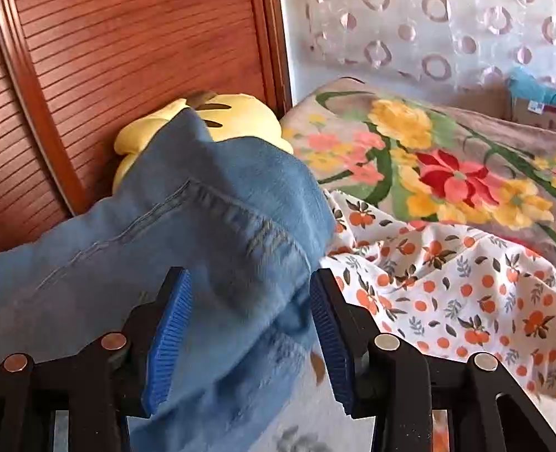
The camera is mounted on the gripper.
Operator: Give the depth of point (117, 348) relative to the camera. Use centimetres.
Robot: about 7.8 centimetres
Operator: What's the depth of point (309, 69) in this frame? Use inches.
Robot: about 72.9 inches
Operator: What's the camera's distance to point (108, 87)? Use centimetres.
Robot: about 57.3 centimetres
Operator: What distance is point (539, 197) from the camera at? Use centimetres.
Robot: about 63.6 centimetres
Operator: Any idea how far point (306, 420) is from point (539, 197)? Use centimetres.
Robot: about 76.6 centimetres
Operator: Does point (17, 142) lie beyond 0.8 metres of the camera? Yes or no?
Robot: no
